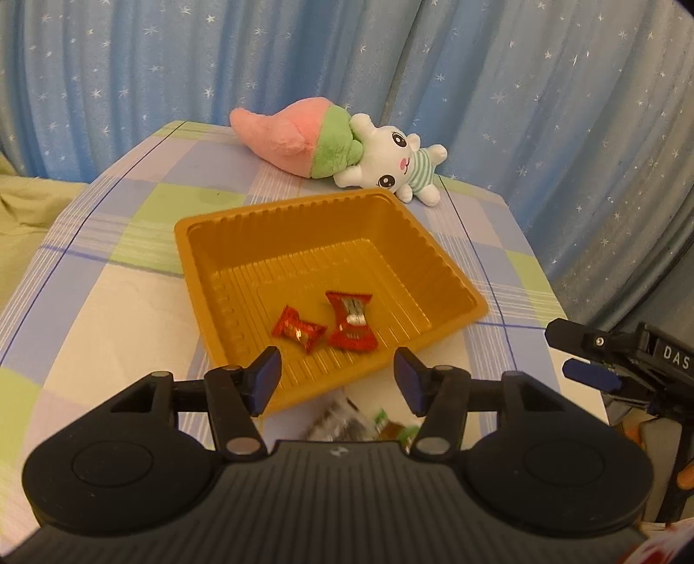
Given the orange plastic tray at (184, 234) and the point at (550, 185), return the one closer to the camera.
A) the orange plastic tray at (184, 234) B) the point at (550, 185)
A
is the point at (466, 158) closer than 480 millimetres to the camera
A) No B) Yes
A
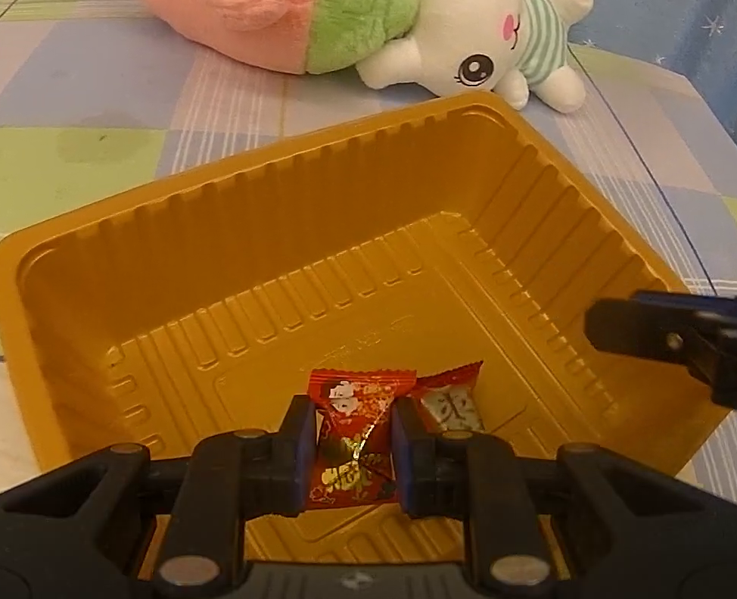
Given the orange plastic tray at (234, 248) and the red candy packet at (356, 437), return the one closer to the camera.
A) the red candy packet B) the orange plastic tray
A
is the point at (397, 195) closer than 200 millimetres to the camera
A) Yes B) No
B
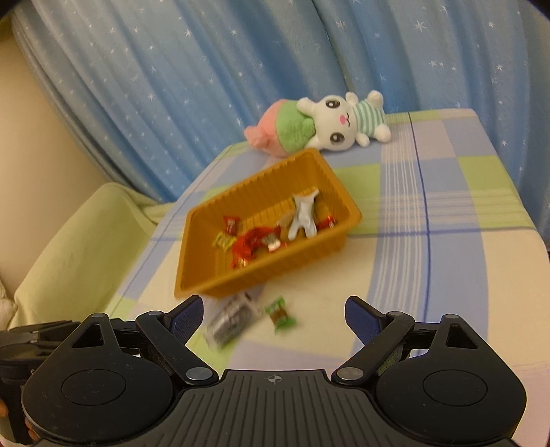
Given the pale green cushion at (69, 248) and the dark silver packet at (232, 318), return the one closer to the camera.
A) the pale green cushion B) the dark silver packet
B
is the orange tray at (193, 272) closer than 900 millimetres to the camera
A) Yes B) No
A
